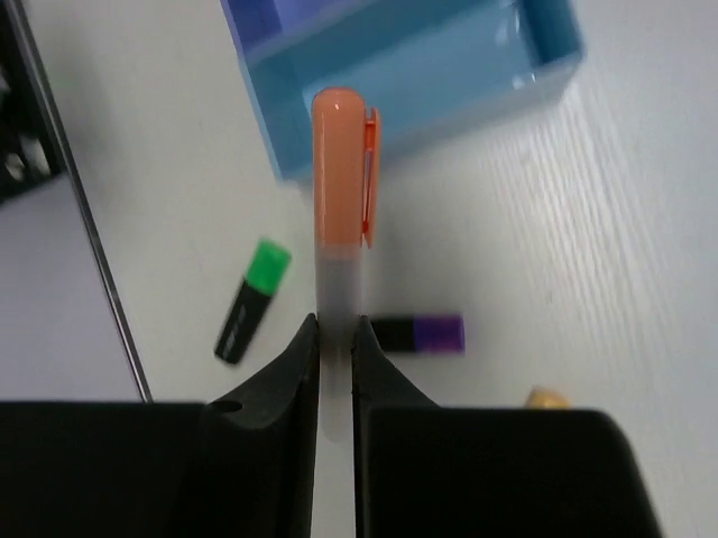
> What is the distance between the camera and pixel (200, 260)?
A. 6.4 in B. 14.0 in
B. 14.0 in
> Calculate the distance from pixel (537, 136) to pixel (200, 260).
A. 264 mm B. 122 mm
A. 264 mm
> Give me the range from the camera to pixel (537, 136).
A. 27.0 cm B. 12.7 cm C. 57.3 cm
A. 27.0 cm
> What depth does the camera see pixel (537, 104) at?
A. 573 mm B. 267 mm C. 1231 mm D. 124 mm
B. 267 mm
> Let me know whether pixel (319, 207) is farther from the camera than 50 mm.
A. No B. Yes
B. Yes
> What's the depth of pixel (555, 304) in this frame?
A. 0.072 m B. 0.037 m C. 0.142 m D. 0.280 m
D. 0.280 m
